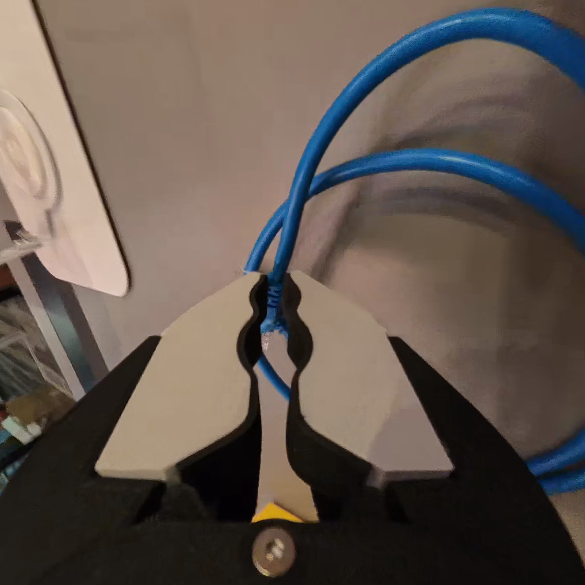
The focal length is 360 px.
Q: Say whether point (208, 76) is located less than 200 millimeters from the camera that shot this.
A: yes
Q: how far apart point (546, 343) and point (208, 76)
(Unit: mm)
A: approx 166 millimeters
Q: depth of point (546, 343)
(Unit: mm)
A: The camera is 122 millimeters from point (546, 343).
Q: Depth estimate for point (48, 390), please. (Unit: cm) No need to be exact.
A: 360 centimeters from the camera.
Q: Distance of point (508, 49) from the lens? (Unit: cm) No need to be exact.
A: Roughly 10 centimeters.
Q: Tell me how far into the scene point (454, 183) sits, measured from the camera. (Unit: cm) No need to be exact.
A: It's about 12 centimeters away.
